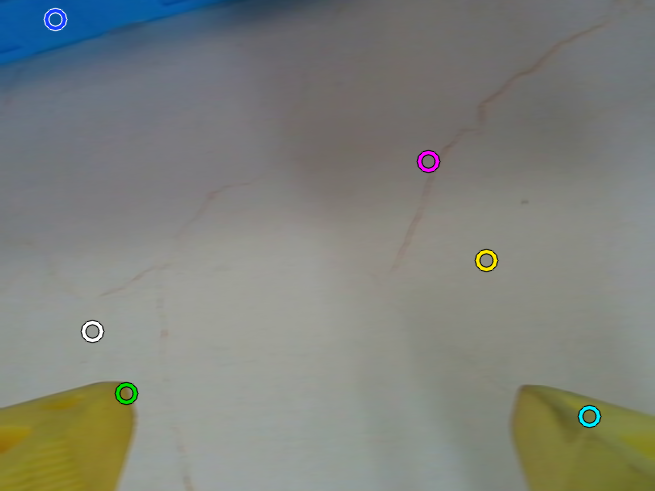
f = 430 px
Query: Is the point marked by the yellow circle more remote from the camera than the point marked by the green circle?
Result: Yes
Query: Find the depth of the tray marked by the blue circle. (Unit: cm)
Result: 21.8 cm
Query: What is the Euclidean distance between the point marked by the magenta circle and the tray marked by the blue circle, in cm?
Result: 20.2 cm
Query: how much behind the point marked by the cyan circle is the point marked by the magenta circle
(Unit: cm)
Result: 12.9 cm
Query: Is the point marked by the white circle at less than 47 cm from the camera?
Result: Yes
